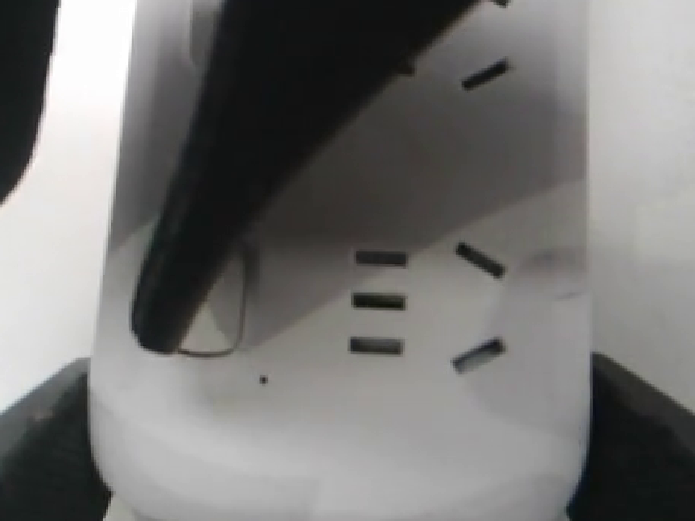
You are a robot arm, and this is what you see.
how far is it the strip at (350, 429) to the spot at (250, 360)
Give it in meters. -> 0.016 metres
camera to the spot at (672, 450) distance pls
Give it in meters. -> 0.085 metres
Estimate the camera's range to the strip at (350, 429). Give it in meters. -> 0.095 metres
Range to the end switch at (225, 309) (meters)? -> 0.099 metres
